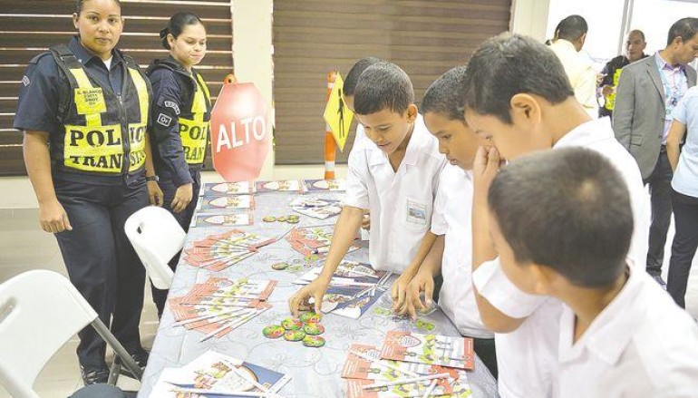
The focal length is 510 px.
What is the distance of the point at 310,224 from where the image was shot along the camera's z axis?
229 cm

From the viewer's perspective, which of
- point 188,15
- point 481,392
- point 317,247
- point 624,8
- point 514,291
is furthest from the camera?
point 624,8

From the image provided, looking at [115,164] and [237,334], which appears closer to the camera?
[237,334]

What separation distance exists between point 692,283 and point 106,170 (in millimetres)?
3735

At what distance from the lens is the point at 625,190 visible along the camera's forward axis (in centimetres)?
69

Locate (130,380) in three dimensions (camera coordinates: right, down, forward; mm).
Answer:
(-1009, 839, 2371)

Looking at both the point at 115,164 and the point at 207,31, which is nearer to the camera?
the point at 115,164

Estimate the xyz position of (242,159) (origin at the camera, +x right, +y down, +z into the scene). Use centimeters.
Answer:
(-58, -22, 281)

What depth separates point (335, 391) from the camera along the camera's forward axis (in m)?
1.13

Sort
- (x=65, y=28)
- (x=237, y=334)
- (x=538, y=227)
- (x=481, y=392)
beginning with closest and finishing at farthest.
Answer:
(x=538, y=227)
(x=481, y=392)
(x=237, y=334)
(x=65, y=28)

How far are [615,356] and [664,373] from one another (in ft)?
0.21

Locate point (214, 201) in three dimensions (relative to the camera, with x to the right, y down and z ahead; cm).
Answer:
(-69, 1, 262)

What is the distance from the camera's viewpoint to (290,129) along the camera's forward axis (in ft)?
16.0

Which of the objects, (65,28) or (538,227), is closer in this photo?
(538,227)

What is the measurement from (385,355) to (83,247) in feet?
4.87

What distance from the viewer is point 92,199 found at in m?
2.15

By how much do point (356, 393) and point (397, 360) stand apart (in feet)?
0.54

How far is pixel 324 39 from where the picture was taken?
15.4 ft

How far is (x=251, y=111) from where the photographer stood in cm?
283

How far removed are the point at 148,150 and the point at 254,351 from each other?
164 centimetres

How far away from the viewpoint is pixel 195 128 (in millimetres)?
2832

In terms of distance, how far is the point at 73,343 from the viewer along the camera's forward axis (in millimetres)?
2611

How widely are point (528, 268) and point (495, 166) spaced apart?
316 millimetres
